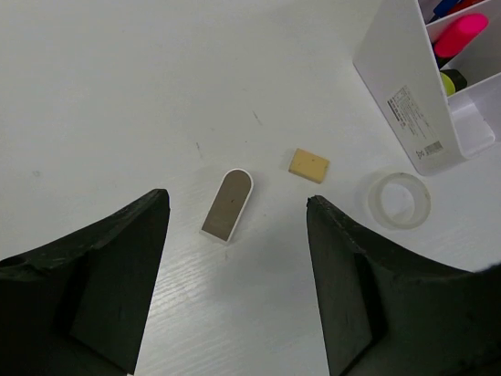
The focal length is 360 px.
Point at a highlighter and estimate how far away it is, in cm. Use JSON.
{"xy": [465, 28], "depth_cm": 26.3}
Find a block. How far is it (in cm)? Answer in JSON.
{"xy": [307, 165], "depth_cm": 32.9}
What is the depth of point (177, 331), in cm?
29.9
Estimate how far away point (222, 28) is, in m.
0.38
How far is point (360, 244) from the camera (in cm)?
9.0
